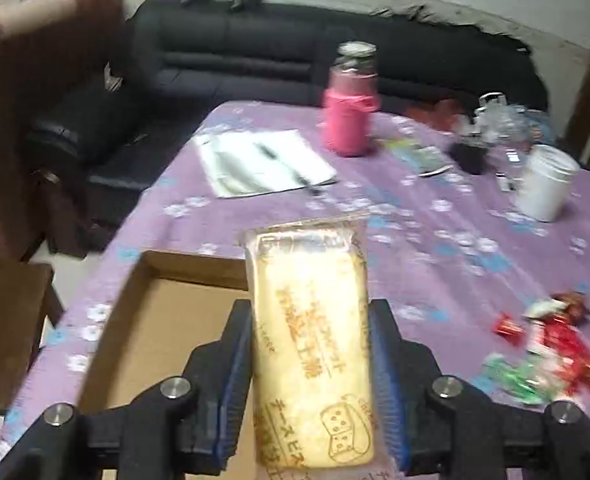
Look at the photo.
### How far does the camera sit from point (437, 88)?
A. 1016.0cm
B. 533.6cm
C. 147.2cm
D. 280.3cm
C. 147.2cm

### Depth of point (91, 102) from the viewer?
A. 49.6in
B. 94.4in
A. 49.6in

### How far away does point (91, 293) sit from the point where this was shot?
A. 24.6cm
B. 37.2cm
B. 37.2cm

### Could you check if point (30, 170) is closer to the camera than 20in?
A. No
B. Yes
A. No

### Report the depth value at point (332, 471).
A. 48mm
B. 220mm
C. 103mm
C. 103mm

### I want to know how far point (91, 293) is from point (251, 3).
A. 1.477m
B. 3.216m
A. 1.477m

